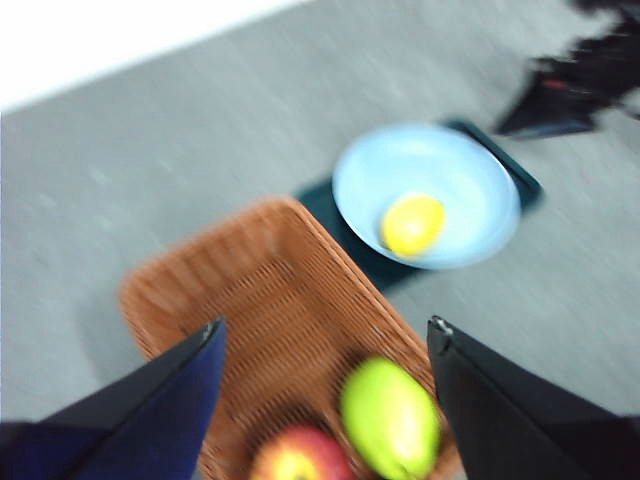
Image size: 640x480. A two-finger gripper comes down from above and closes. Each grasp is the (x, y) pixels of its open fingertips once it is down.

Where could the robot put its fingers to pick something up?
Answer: [[374, 220], [450, 237]]

